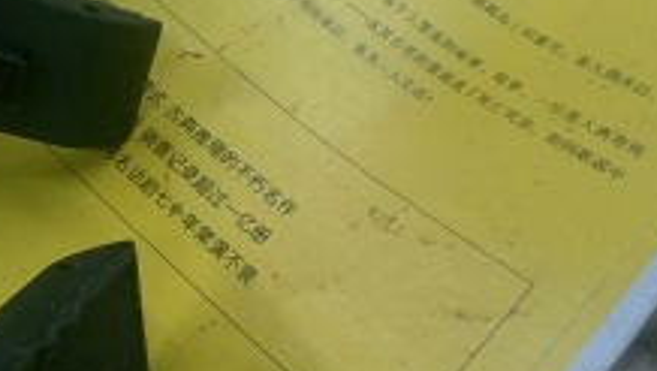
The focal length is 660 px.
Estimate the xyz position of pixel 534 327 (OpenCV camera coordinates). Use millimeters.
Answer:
(30, 21, 93)

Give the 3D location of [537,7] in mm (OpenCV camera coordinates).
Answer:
(40, -34, 127)

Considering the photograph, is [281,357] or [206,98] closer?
[281,357]

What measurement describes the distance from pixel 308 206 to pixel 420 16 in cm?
4.5

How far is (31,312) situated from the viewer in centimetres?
6.8

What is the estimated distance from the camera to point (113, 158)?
0.12m

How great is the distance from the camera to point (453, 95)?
12.0 cm

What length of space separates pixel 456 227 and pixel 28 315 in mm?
64

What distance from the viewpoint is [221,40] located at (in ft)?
0.42

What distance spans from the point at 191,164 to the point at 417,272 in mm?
46

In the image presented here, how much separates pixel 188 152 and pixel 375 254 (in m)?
0.04

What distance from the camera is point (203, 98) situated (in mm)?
125

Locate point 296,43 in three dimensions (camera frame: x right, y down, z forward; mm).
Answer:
(-6, -27, 128)

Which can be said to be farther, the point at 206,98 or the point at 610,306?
the point at 206,98

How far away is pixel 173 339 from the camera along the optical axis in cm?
9.9

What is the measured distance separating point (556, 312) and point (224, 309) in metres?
0.05

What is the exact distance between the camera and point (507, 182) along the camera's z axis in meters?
0.11

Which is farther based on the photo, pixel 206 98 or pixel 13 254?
pixel 206 98

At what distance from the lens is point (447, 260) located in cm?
10.2

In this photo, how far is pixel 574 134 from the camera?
110 millimetres
